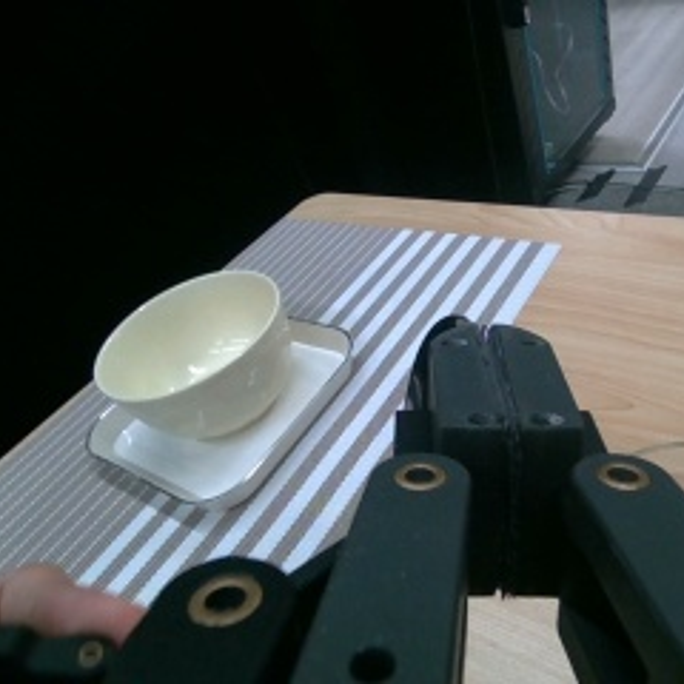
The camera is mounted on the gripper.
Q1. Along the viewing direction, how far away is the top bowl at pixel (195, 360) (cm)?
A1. Roughly 43.8 cm

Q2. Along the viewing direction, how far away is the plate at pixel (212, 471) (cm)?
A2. Roughly 37.9 cm

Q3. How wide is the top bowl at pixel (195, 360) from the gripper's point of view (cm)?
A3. Roughly 11.2 cm

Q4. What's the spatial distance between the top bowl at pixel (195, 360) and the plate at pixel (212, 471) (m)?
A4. Roughly 0.095 m

